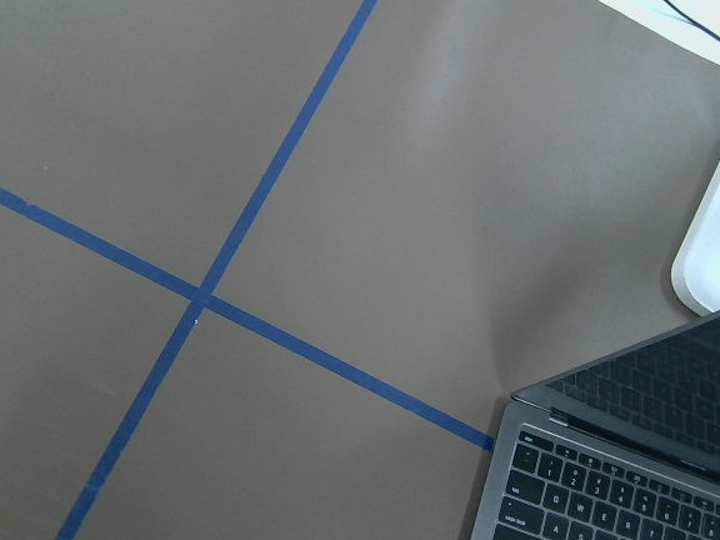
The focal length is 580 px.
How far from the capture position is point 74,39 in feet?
1.41

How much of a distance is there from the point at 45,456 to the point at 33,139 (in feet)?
0.72

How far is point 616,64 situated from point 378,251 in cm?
28.3

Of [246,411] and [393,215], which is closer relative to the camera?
[246,411]

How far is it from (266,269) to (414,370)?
12.9cm

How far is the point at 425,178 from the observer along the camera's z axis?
0.46 meters

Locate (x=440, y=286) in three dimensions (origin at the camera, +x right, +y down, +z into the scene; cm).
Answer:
(6.1, 1.3, 43.9)

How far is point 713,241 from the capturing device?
0.48 m

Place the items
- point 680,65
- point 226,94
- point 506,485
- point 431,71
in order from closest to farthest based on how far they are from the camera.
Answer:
point 506,485 < point 226,94 < point 431,71 < point 680,65

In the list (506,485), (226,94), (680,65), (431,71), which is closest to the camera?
(506,485)

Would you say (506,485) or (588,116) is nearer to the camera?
(506,485)

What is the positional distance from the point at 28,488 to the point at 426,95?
39.9 centimetres

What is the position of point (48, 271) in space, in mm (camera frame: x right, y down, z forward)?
(-211, 1, 389)

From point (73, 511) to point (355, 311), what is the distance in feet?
0.73

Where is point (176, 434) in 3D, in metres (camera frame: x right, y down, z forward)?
(-0.121, 0.109, 0.381)

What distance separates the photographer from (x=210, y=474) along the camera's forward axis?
14.94 inches

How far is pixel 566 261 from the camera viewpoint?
18.24 inches

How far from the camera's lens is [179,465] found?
377mm

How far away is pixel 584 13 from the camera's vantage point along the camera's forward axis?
522mm

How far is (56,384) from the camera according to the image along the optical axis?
37.4 centimetres

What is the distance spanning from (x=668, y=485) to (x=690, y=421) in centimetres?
8.7

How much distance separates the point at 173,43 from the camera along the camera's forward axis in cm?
44.2

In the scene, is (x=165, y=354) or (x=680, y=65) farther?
(x=680, y=65)
